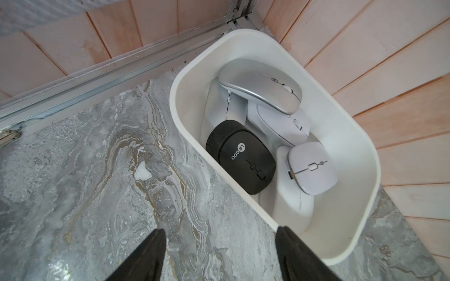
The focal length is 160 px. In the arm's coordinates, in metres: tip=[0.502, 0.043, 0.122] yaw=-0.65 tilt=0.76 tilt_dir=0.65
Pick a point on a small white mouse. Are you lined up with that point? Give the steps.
Small white mouse: pixel (313, 168)
Spot straight below the gripper: (199, 209)
Error right in the image ≈ 0.122 m
Error up in the image ≈ 0.045 m
Image right, in the arm's axes = (cos(yaw), sin(yaw)) = (cos(-0.65), sin(-0.65)) = (0.796, -0.605)
Image up, in the arm's axes = (-sin(yaw), cos(yaw)) = (0.605, 0.796)
Move = error right × image right + error up × image up = 0.122 × (0.796, -0.605) + 0.045 × (0.605, 0.796) = (0.124, -0.038) m
New position = tip + move = (0.502, 0.043) + (0.124, -0.038) = (0.626, 0.005) m
Length of the move = √(0.124² + (-0.038)²) = 0.130 m
Lined up (within 0.02 m)? 0.130 ≥ 0.02, so no
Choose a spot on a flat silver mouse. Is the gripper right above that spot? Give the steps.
Flat silver mouse: pixel (260, 85)
Spot straight below the gripper: (199, 209)
Error right in the image ≈ 0.065 m
Error up in the image ≈ 0.140 m
Image right, in the arm's axes = (cos(yaw), sin(yaw)) = (cos(-0.65), sin(-0.65)) = (0.796, -0.605)
Image up, in the arm's axes = (-sin(yaw), cos(yaw)) = (0.605, 0.796)
Move = error right × image right + error up × image up = 0.065 × (0.796, -0.605) + 0.140 × (0.605, 0.796) = (0.136, 0.072) m
New position = tip + move = (0.502, 0.043) + (0.136, 0.072) = (0.638, 0.115) m
Length of the move = √(0.136² + 0.072²) = 0.154 m
Lined up (within 0.02 m)? 0.154 ≥ 0.02, so no
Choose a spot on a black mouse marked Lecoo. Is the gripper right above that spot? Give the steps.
Black mouse marked Lecoo: pixel (241, 157)
Spot straight below the gripper: (199, 209)
Error right in the image ≈ 0.040 m
Error up in the image ≈ 0.057 m
Image right, in the arm's axes = (cos(yaw), sin(yaw)) = (cos(-0.65), sin(-0.65)) = (0.796, -0.605)
Image up, in the arm's axes = (-sin(yaw), cos(yaw)) = (0.605, 0.796)
Move = error right × image right + error up × image up = 0.040 × (0.796, -0.605) + 0.057 × (0.605, 0.796) = (0.066, 0.021) m
New position = tip + move = (0.502, 0.043) + (0.066, 0.021) = (0.568, 0.064) m
Length of the move = √(0.066² + 0.021²) = 0.069 m
Lined up (within 0.02 m)? 0.069 ≥ 0.02, so no
